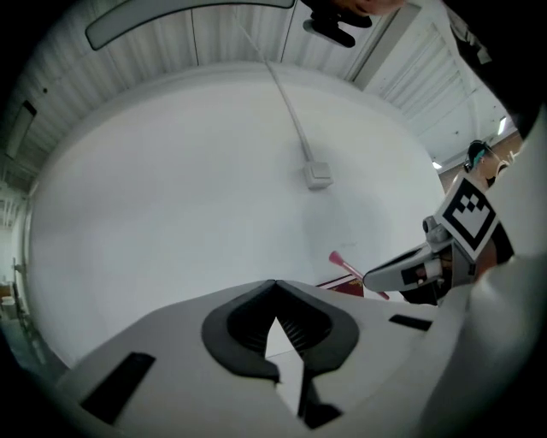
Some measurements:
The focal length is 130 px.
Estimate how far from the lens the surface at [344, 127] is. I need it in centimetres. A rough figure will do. 52 cm
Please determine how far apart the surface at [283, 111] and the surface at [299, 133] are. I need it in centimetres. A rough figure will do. 15 cm
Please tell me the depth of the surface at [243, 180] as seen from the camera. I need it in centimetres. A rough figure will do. 40 cm
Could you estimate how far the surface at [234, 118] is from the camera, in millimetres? 444 mm
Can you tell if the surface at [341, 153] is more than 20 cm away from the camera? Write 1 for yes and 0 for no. 1
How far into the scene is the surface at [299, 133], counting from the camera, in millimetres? 469 mm
